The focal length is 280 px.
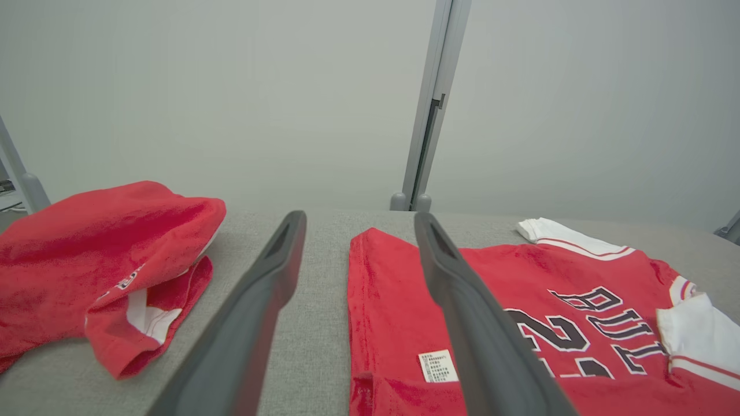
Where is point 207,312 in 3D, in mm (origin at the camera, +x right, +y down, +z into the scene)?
(-151, 106, 264)

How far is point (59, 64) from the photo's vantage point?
0.575 meters

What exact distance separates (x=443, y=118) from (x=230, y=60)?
49.0 centimetres

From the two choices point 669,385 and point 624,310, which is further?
point 624,310

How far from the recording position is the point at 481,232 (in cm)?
42.3

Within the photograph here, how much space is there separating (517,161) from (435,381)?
667 millimetres

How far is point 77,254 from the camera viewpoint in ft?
0.770

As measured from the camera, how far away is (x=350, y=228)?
40.3cm

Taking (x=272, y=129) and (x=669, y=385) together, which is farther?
(x=272, y=129)

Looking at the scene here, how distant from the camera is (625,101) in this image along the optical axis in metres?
0.664

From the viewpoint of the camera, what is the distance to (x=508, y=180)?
30.26 inches

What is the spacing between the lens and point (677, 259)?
39.7cm

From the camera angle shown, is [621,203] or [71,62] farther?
[621,203]

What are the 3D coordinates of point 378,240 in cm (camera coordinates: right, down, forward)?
(1.3, 4.7, 33.1)

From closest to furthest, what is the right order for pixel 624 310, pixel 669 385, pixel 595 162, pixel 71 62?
pixel 669 385, pixel 624 310, pixel 71 62, pixel 595 162

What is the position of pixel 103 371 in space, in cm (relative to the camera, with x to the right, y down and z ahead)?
(-20.9, 13.6, 21.2)

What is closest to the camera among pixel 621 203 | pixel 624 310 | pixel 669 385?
pixel 669 385

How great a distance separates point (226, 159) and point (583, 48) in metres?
0.870

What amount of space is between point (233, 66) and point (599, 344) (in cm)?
74.5

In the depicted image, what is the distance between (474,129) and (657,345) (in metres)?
0.540

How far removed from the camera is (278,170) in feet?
2.379

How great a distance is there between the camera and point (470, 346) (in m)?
0.063

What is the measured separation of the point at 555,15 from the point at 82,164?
1.168 metres
